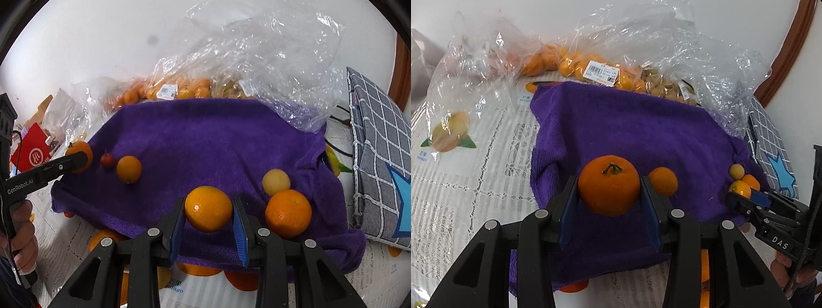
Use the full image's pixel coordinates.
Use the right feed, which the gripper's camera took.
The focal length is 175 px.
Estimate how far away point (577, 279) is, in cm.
8.2
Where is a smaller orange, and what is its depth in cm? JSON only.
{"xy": [663, 182], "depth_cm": 15.9}
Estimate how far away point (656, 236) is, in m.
0.070
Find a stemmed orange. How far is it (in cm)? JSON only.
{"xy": [609, 194], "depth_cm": 9.9}
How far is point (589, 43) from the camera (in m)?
0.296
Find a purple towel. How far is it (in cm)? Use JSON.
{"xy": [626, 132], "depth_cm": 23.1}
